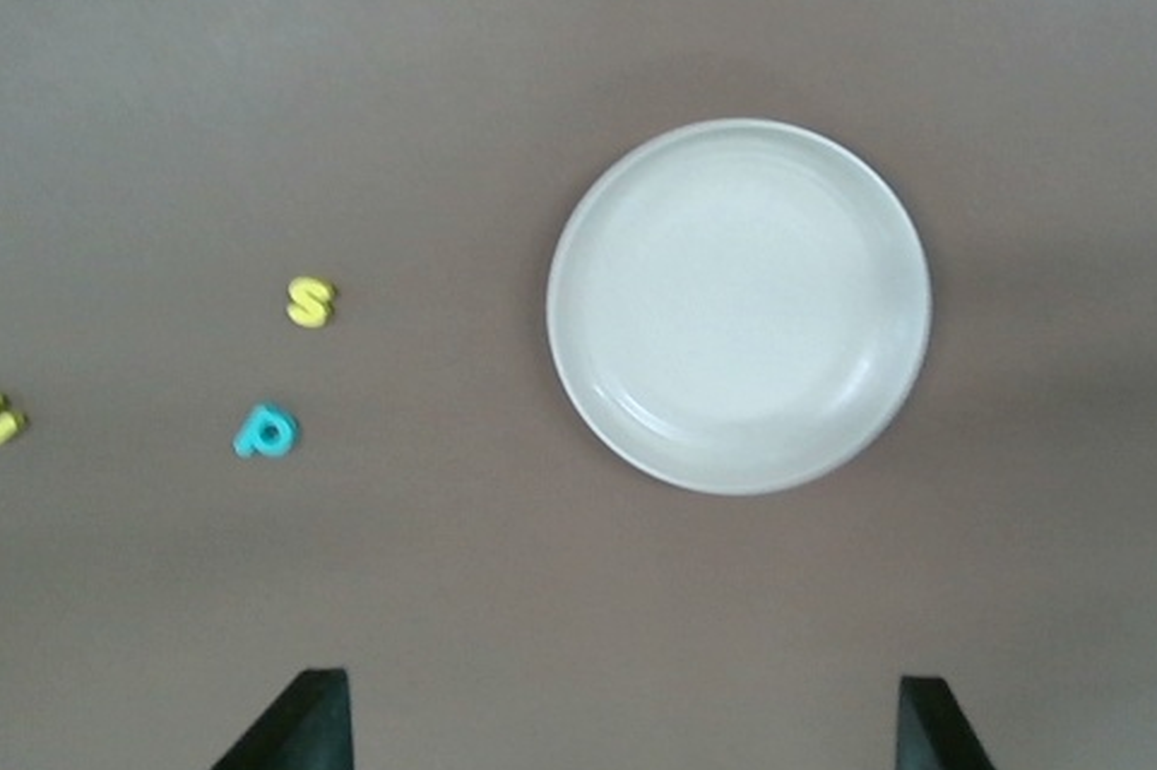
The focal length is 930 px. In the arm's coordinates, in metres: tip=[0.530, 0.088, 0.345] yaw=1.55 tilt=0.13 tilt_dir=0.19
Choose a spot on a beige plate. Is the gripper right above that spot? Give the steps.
Beige plate: at (742, 304)
Spot straight below the gripper: (648, 315)
Gap right in the picture ≈ 0.050 m
Gap up in the picture ≈ 0.005 m
Picture right, in the arm's axes = (cos(yaw), sin(yaw)) = (cos(1.55), sin(1.55)) = (0.021, 1.000)
Picture up, in the arm's axes = (-sin(yaw), cos(yaw)) = (-1.000, 0.021)
Move = gap right · picture right + gap up · picture up = 0.050 · (0.021, 1.000) + 0.005 · (-1.000, 0.021) = (-0.004, 0.050) m
Target = tip + move = (0.530, 0.088) + (-0.004, 0.050) = (0.526, 0.138) m
Length of the move = √((-0.004)² + 0.050²) = 0.050 m
Lined up (within 0.02 m)? 0.050 ≥ 0.02, so no
